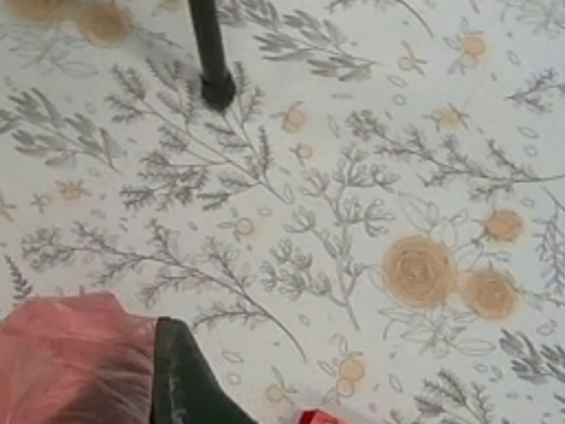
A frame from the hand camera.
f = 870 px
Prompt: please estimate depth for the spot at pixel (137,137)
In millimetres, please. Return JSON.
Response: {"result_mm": 470}

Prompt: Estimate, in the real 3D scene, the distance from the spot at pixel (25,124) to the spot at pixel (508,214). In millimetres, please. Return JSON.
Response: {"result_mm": 271}

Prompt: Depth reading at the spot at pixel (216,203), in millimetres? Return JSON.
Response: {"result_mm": 469}

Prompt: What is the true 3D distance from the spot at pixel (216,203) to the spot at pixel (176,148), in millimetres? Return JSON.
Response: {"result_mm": 38}

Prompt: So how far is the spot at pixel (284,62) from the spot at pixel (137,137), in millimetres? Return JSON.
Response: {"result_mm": 95}

